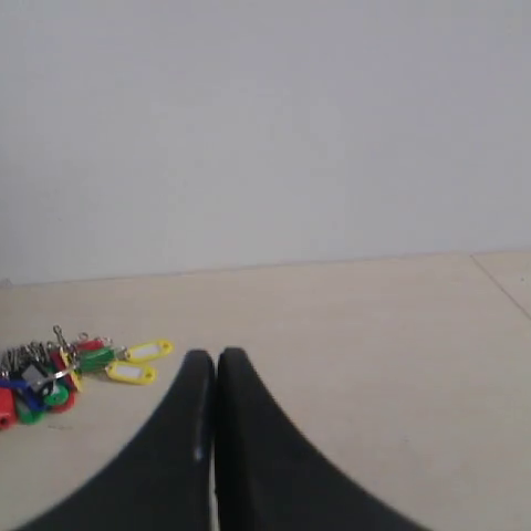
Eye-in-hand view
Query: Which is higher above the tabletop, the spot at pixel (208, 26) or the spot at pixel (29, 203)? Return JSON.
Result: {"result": "spot at pixel (208, 26)"}
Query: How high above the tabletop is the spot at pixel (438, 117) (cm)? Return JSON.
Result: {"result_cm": 18.5}
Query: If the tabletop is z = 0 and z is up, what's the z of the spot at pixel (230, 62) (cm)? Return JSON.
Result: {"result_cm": 25.9}
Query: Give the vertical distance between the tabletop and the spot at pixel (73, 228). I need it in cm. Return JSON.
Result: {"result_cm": 7.7}
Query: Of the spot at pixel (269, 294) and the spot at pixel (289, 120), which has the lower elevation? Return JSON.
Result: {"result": "spot at pixel (269, 294)"}
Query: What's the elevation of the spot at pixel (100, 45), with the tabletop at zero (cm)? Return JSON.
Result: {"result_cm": 28.2}
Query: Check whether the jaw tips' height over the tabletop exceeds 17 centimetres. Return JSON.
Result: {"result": true}
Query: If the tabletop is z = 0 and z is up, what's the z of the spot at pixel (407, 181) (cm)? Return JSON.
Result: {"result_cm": 11.0}
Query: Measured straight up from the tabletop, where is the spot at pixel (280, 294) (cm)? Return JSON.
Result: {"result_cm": 0.0}
